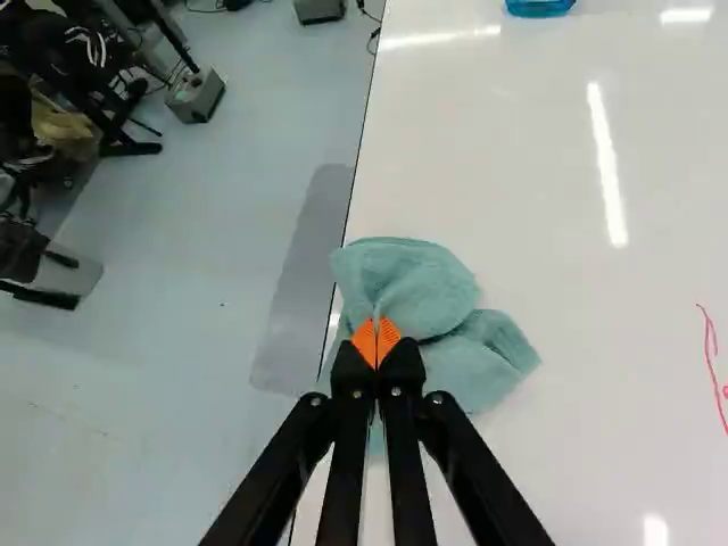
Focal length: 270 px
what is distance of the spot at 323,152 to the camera 147.9 cm
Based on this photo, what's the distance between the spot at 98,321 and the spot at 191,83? 162.8 cm
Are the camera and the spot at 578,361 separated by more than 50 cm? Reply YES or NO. NO
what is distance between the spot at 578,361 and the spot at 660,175 23.3 cm
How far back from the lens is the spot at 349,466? 9.6 cm
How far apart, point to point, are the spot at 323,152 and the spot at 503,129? 131.0 cm
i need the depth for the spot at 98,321 139.3 cm
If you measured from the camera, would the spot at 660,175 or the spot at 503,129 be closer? the spot at 660,175
